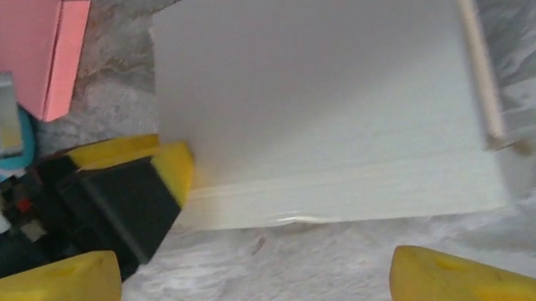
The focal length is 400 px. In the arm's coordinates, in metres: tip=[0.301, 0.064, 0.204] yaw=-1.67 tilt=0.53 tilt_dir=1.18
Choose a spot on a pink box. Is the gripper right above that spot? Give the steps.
Pink box: at (10, 11)
Spot straight below the gripper: (370, 130)
Offset right in the image ≈ -0.339 m
Offset up in the image ≈ 0.056 m
Image right, in the arm's axes = (cos(yaw), sin(yaw)) = (cos(-1.67), sin(-1.67)) = (-0.099, -0.995)
Image up, in the arm's axes = (-sin(yaw), cos(yaw)) = (0.995, -0.099)
Move = offset right * image right + offset up * image up = -0.339 * (-0.099, -0.995) + 0.056 * (0.995, -0.099) = (0.089, 0.332) m
Goal = tip + move = (0.301, 0.064) + (0.089, 0.332) = (0.390, 0.396) m
Length of the move = sqrt(0.089^2 + 0.332^2) = 0.344 m
Lined up (within 0.02 m)? 0.344 >= 0.02, so no
